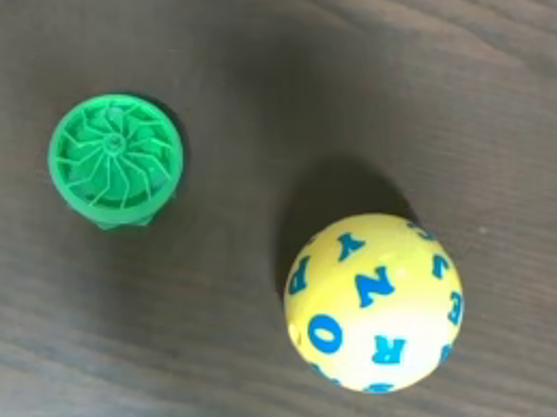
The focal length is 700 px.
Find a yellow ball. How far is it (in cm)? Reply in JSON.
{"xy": [373, 302], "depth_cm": 23.4}
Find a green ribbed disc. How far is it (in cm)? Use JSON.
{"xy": [117, 157], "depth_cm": 27.1}
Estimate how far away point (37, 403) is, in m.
0.27
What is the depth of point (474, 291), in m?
0.31
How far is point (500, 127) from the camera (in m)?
0.32
